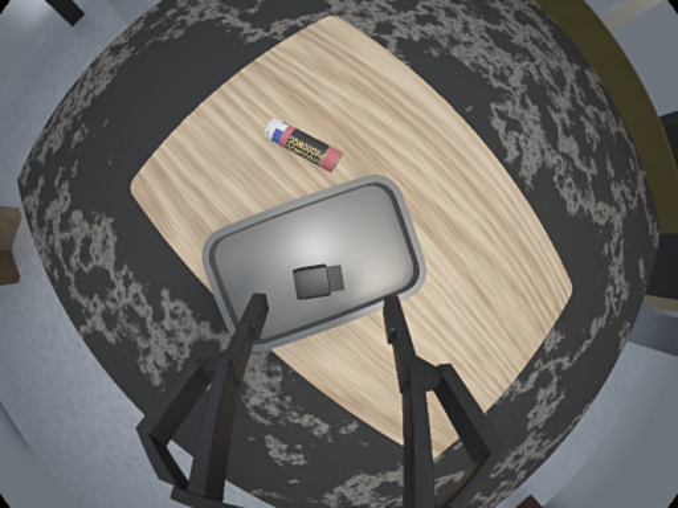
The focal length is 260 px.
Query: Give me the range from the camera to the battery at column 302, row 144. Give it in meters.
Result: About 0.202m.
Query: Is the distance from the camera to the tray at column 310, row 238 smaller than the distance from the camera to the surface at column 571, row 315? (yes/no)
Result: Yes.
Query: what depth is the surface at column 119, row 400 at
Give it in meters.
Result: About 0.963m.
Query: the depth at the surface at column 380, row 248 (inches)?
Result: About 9.0in.
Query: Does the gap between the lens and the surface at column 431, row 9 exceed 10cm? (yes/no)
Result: Yes.
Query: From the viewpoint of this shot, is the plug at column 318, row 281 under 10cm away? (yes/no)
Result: No.
